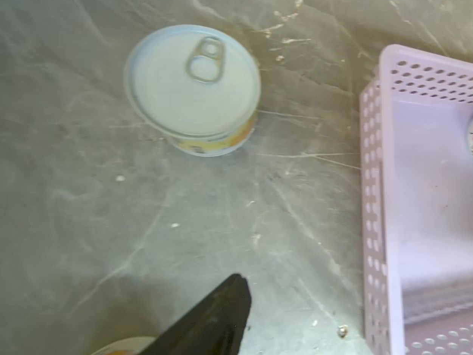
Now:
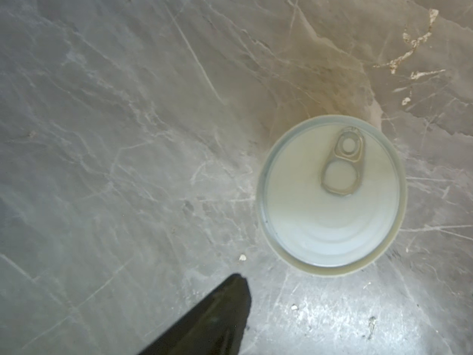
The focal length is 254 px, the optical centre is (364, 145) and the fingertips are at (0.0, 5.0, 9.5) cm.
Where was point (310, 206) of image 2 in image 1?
[177, 88]
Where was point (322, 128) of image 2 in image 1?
[187, 35]
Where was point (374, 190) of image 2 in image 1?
[234, 83]
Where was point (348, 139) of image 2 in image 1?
[211, 45]
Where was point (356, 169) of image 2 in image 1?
[218, 67]
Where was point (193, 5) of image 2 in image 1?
out of view
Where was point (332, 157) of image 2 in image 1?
[196, 55]
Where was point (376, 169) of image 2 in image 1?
[236, 69]
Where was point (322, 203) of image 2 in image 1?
[188, 86]
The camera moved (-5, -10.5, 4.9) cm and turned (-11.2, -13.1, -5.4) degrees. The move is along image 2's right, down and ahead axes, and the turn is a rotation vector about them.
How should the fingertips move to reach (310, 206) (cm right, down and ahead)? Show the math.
Match in image 1: (177, 88)
Lens distortion: small
Without the rotation = (177, 88) rotated by (11.2, 13.1, 5.4) degrees = (254, 30)
Parallax in y = 30 − 206 = -176 px
Pixels from centre = 30 − 145 = -115 px
Depth = (focal length × move down − pixels from centre × move ahead) ÷ parallax = (254 × (-10.5) − (-115) × 4.9) ÷ (-176) = (-2667 − (-563.5)) ÷ (-176) = -2103.5 ÷ (-176) = 12.0 cm
Right of the camera ≈ -2.6 cm
Down from the camera ≈ 2.7 cm
Offset = (right, down, depth) − fingertips = (-2.6, 2.7, 12.0) − (0.0, 5.0, 9.5) = (-2.6, -2.3, 2.5) cm
If I closed now, would that point be between the fingertips? no
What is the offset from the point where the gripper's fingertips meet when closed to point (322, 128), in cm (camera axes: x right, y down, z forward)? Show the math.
Match in image 1: (187, 35)
Lens distortion: small
Without the rotation = (187, 35) rotated by (11.2, 13.1, 5.4) degrees = (261, -26)
Parallax in y = -26 − 128 = -154 px
Pixels from centre = -26 − 145 = -171 px
Depth = (focal length × move down − pixels from centre × move ahead) ÷ parallax = (254 × (-10.5) − (-171) × 4.9) ÷ (-154) = (-2667 − (-837.9)) ÷ (-154) = -1829.1 ÷ (-154) = 11.9 cm
Right of the camera = (x − centre x) × depth ÷ focal length = (322 − 364) × 11.9 ÷ 254 = -2.0 cm
Down from the camera = (y − centre y) × depth ÷ focal length = (128 − 145) × 11.9 ÷ 254 = -0.8 cm
Offset = (right, down, depth) − fingertips = (-2.0, -0.8, 11.9) − (0.0, 5.0, 9.5) = (-2.0, -5.8, 2.4) cm
If I closed now, would that point be between the fingertips? no
